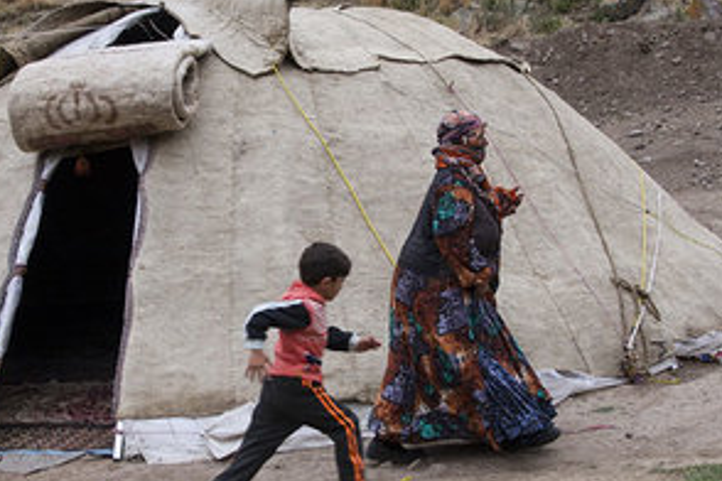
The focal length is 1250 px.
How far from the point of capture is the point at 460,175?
16.5 ft

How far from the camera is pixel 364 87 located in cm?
683

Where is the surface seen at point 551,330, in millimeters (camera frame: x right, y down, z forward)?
(925, 437, 6155)

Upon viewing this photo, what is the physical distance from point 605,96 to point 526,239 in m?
9.50

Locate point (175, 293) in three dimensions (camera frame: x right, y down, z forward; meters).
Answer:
(-0.88, 0.25, 5.91)

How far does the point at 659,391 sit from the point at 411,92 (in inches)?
83.6

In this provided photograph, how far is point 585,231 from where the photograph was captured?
672 centimetres

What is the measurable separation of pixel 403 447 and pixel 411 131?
2.03 m

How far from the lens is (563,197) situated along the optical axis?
6.85 m

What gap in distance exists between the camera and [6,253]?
20.2 ft

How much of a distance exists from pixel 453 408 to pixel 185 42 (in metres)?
2.55

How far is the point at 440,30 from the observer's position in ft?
26.0

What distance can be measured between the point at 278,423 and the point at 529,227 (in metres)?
2.41

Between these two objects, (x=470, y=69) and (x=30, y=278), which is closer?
(x=470, y=69)

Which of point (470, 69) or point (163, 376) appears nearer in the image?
point (163, 376)

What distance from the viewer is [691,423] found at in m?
5.42

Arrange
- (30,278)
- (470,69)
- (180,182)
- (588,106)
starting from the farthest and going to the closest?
(588,106)
(30,278)
(470,69)
(180,182)

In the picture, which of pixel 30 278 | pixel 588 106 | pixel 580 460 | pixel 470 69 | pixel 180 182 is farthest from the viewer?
pixel 588 106

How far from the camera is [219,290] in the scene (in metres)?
5.93

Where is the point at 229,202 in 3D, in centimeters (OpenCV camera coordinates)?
(-65, -19, 618)

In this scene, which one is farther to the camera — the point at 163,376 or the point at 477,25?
the point at 477,25

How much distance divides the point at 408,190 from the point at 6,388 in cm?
262

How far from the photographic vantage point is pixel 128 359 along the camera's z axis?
5724mm
